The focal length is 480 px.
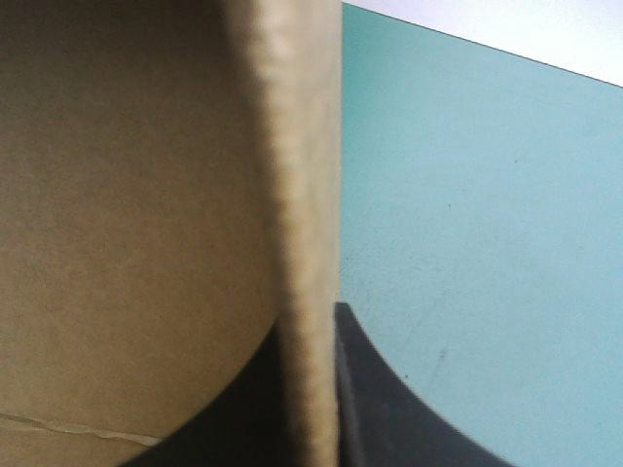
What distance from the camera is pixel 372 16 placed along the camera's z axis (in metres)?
0.60

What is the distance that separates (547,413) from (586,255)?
0.499 feet

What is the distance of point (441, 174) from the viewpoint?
1.646 feet

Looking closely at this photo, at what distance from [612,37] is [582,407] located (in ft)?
1.39

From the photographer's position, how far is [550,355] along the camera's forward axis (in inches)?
16.57

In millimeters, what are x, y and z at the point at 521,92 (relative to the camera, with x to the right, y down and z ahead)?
(236, -132, 543)

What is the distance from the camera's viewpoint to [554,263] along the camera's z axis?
0.46 m

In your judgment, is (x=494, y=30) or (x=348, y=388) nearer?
(x=348, y=388)

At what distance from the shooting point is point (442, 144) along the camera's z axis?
0.52m

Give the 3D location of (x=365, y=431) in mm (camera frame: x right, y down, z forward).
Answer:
(8, 31, 68)

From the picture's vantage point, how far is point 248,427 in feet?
0.22

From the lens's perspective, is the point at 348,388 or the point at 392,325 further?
the point at 392,325

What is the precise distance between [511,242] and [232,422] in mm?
447

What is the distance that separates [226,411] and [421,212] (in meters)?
0.43

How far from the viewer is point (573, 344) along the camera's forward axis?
424 mm

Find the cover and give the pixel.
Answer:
[185,214]

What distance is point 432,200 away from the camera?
489mm
